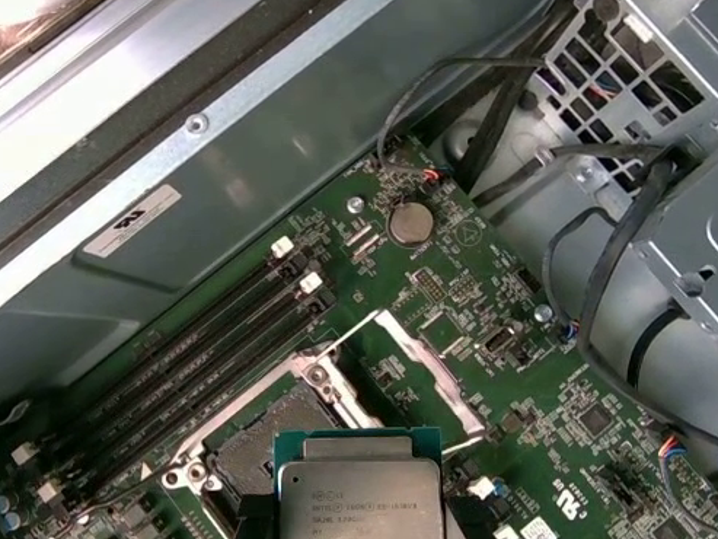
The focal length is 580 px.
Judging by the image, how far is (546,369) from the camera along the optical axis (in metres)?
0.271

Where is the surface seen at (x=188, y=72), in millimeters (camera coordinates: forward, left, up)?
(127, 38, 45)

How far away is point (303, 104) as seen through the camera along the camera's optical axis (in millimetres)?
175

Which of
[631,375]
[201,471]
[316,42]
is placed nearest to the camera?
[316,42]

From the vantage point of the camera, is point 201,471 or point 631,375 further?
point 631,375

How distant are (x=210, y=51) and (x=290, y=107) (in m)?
0.043

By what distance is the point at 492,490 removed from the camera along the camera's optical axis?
255 millimetres

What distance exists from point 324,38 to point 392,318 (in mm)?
162

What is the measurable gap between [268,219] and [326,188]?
32 millimetres

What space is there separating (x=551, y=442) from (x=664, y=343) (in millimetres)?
74

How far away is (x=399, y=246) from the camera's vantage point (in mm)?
275

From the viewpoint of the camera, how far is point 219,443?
0.261m

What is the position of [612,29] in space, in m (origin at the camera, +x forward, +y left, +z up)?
(0.223, -0.095, 0.090)

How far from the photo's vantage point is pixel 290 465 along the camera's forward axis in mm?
142

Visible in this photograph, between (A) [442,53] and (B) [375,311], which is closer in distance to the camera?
(A) [442,53]

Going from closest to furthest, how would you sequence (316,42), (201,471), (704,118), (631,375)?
(316,42)
(704,118)
(201,471)
(631,375)

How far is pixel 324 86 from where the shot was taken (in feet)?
0.572

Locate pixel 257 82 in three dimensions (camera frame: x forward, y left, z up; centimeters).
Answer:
(12.8, 2.3, 4.2)

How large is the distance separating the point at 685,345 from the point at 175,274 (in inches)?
9.38

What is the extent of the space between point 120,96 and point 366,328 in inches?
7.06

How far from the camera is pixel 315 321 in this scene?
0.269 m

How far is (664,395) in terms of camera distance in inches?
11.12

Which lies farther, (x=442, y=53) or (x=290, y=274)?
(x=290, y=274)
